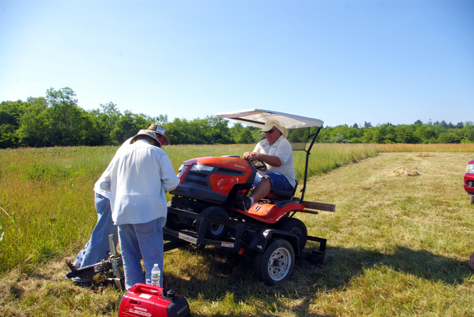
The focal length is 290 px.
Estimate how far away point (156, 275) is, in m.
2.408
